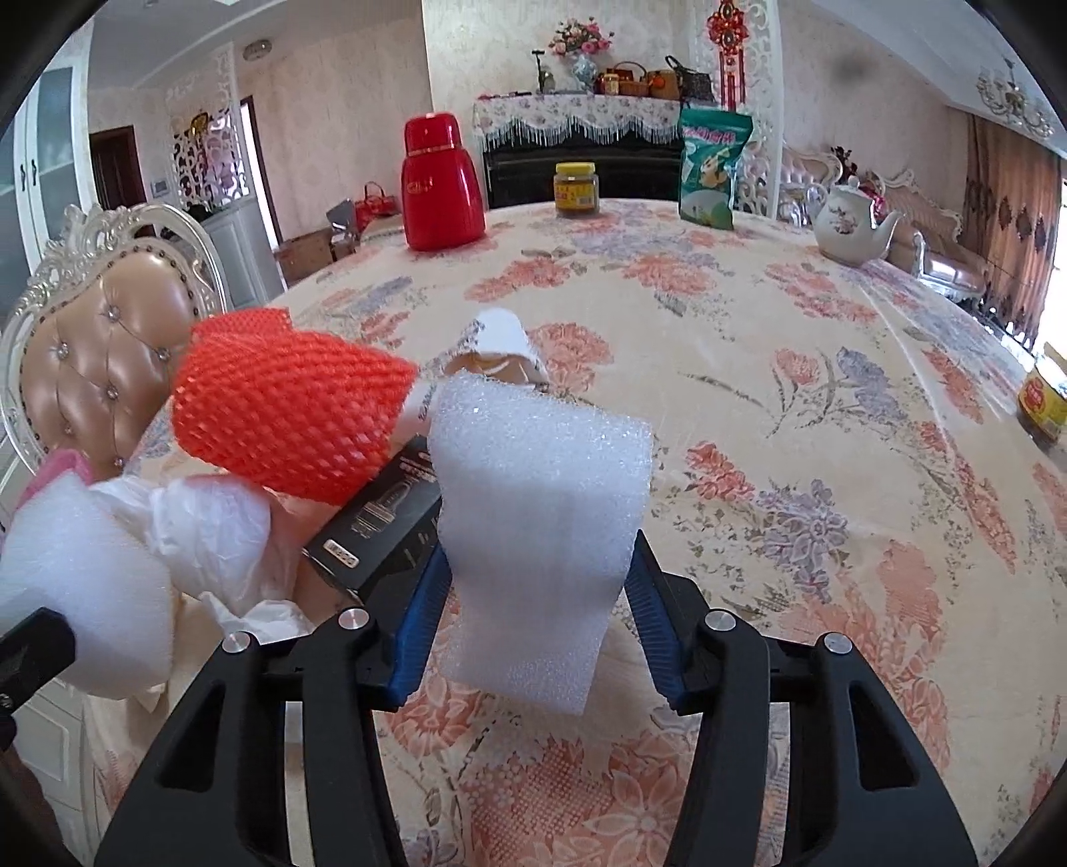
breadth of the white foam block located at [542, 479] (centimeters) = 4.8
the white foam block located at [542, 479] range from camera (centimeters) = 8.7
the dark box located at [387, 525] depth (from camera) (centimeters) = 16.0
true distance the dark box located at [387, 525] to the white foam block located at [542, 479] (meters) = 0.101
